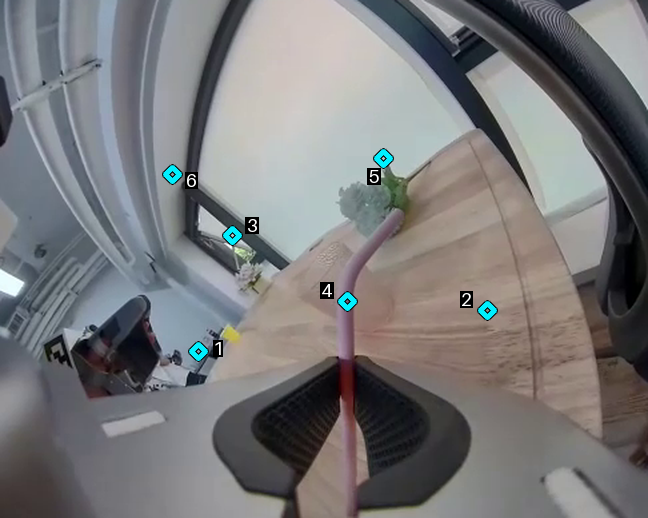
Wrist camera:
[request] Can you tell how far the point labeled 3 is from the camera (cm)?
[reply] 200.6 cm
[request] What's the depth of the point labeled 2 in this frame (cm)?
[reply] 12.8 cm
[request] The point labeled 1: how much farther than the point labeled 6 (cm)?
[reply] 127.0 cm
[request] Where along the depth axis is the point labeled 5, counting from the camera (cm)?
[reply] 84.1 cm
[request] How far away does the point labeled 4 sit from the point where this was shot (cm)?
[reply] 10.4 cm
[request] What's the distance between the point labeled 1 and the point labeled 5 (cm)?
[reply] 320.3 cm
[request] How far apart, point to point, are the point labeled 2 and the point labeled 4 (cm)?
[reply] 12.2 cm
